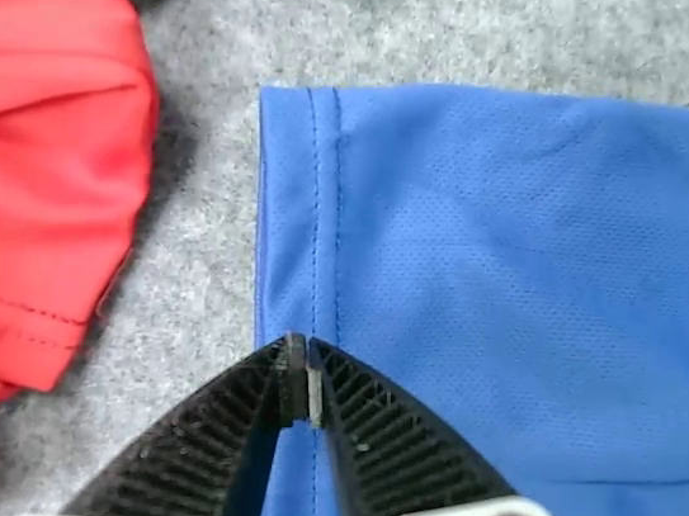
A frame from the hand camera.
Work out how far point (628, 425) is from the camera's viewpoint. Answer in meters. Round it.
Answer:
About 0.15 m.
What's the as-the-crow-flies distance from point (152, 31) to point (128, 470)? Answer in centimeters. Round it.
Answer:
About 11 cm.
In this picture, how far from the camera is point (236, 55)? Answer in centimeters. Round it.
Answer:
About 15 cm.
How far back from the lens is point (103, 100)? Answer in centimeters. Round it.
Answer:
About 12 cm.
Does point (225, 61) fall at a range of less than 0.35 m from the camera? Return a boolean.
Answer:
True
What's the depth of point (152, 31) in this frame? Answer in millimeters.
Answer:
About 145 mm.
